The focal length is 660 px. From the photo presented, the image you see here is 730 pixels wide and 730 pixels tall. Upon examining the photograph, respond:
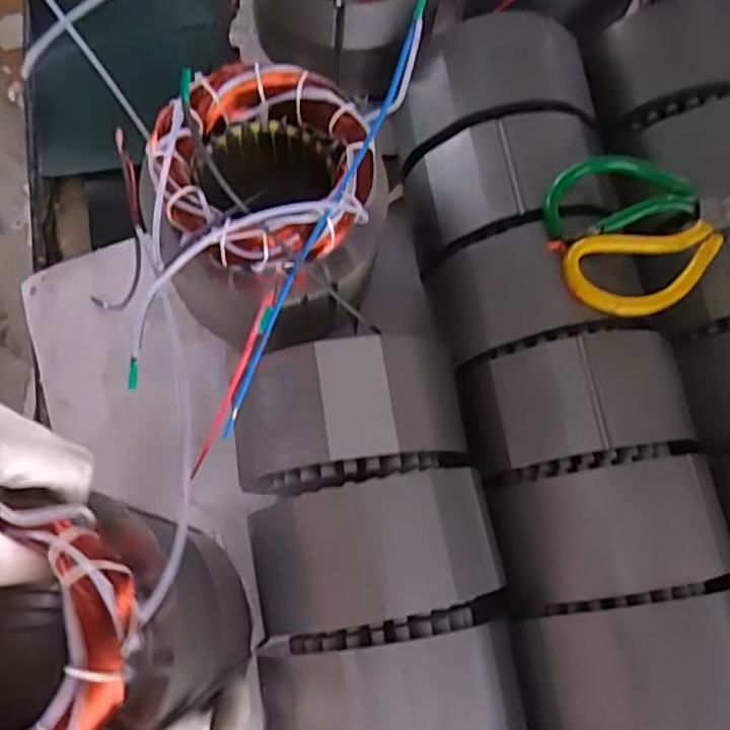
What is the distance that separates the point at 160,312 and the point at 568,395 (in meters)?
0.32

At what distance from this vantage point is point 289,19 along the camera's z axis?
0.50 metres

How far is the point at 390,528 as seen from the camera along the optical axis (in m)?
0.36

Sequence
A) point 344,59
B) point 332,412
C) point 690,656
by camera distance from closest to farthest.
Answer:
point 332,412, point 690,656, point 344,59

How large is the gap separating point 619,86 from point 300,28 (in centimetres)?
24.4

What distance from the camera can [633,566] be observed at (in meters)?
0.37

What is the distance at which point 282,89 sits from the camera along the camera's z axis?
0.41m

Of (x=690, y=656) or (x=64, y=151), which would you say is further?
(x=64, y=151)

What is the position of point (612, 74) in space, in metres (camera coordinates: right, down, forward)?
(0.185, -0.217, 0.491)

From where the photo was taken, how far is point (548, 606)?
383mm

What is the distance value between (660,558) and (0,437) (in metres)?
0.35

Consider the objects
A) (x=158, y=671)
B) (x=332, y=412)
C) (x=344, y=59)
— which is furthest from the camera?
(x=344, y=59)

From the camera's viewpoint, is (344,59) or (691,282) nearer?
(691,282)

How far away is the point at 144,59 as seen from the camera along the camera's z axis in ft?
2.37

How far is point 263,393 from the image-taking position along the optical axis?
1.292ft

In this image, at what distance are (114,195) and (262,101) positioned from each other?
212 millimetres

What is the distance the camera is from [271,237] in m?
0.37

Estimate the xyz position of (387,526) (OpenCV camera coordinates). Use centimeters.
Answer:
(1.2, 8.8, 35.7)

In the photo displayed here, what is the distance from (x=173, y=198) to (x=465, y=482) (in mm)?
236

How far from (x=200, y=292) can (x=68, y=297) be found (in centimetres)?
15.9

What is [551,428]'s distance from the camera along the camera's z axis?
397 mm

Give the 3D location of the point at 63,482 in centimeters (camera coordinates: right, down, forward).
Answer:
(-14.4, 5.6, 31.4)
